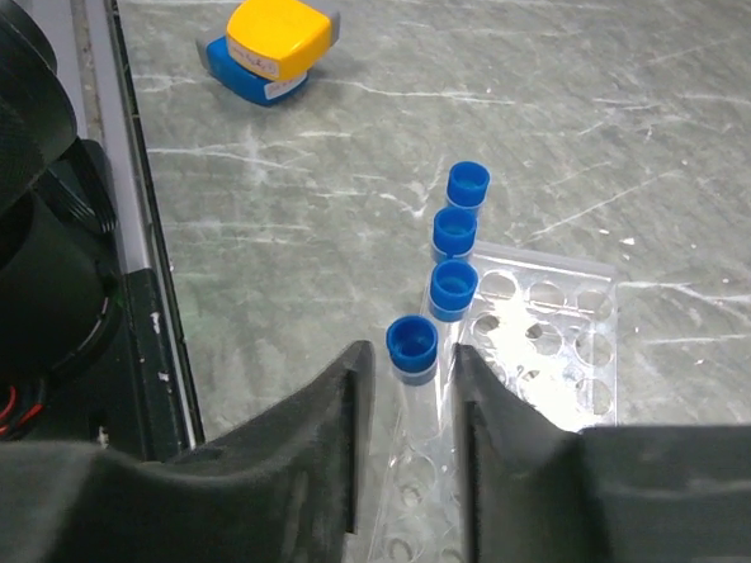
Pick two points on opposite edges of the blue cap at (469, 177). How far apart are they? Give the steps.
True size ≈ 1.5 cm
Edge pixels: (462, 207), (473, 162)
Apparent size = √((473 - 462)² + (207 - 162)²) = 46 px
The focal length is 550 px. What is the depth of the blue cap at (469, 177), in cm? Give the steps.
Distance = focal length × true size / apparent size = 550 × 1.5 / 46 = 17.9 cm
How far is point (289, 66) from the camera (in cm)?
28.2
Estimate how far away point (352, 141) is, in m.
0.298
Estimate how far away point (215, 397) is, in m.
0.218
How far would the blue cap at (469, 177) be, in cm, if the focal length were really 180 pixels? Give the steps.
Distance = focal length × true size / apparent size = 180 × 1.5 / 46 = 5.9 cm
